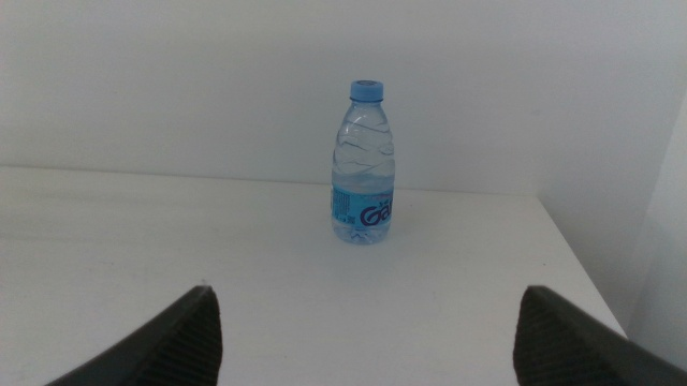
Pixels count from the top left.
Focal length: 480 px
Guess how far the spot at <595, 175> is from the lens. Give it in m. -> Approx. 0.628m.
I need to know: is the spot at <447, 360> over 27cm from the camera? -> Yes.
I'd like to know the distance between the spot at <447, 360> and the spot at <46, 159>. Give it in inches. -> Approx. 23.2in.
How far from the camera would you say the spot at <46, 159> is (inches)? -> Approx. 26.1in.
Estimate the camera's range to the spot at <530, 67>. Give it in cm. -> Approx. 57.3cm.
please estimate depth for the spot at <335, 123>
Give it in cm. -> Approx. 61.7cm.
